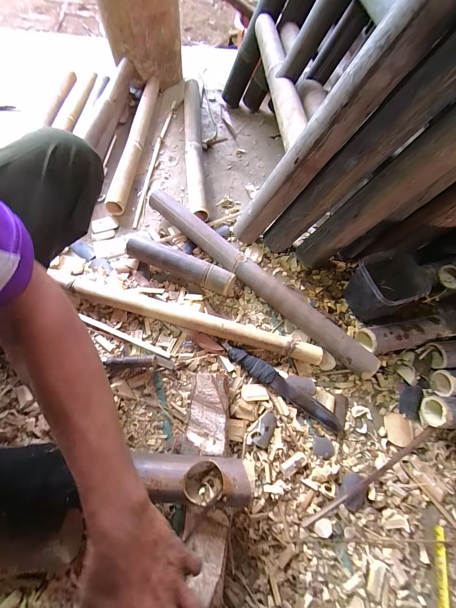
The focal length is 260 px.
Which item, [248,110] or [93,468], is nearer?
[93,468]

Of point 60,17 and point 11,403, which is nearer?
point 11,403

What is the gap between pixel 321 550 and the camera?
1.375 ft

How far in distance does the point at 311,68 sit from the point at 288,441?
0.807 metres

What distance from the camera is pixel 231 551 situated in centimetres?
41.4

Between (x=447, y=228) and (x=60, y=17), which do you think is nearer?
(x=447, y=228)

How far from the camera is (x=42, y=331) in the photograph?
24.3cm

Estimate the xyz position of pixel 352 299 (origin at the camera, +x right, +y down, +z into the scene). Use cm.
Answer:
(28.0, -1.0, 57.3)

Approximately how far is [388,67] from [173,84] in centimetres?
87.0

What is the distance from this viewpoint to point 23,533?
367 mm

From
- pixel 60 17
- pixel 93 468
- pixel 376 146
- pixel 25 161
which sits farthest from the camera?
pixel 60 17

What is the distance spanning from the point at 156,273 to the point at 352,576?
0.669 meters

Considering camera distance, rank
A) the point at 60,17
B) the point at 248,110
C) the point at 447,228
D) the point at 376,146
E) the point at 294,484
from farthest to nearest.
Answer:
the point at 60,17 → the point at 248,110 → the point at 447,228 → the point at 294,484 → the point at 376,146

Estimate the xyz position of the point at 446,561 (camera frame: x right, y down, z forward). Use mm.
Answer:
(358, 422, 419)

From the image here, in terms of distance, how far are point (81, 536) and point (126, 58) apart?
1.321 meters

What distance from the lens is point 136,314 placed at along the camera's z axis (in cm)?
57.8

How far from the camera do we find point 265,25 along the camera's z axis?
69.3cm

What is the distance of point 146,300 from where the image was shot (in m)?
0.561

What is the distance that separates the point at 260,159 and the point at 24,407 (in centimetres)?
88.0

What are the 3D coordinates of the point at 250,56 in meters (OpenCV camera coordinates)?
(0.067, -0.745, 0.766)

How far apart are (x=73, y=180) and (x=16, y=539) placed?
1.722 feet

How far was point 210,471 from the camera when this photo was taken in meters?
0.415

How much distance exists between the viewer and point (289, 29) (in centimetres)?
68.2
